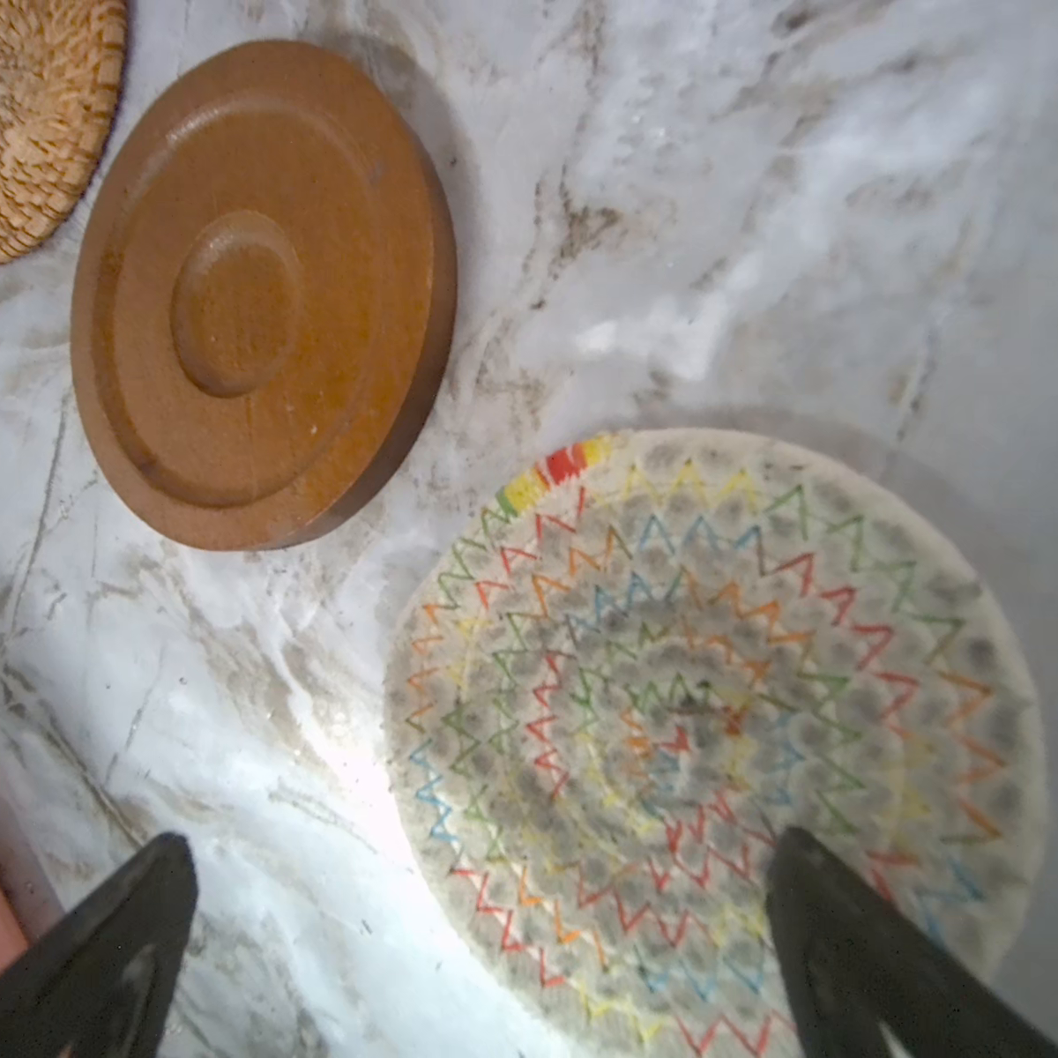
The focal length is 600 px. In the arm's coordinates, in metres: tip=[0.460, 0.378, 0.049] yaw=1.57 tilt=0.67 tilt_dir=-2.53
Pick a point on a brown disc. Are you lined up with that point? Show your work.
Brown disc: at (262, 295)
Where the gripper would land if lowered vertically: (520, 813)
Gap right in the picture ≈ -0.062 m
Gap up in the picture ≈ 0.103 m
Picture right, in the arm's axes = (cos(yaw), sin(yaw)) = (cos(1.57), sin(1.57)) = (0.001, 1.000)
Picture up, in the arm's axes = (-sin(yaw), cos(yaw)) = (-1.000, 0.001)
Move = gap right · picture right + gap up · picture up = -0.062 · (0.001, 1.000) + 0.103 · (-1.000, 0.001) = (-0.103, -0.062) m
Goal = tip + move = (0.460, 0.378) + (-0.103, -0.062) = (0.357, 0.316) m
Length of the move = √((-0.103)² + (-0.062)²) = 0.120 m
Lined up (within 0.02 m)? 0.120 ≥ 0.02, so no
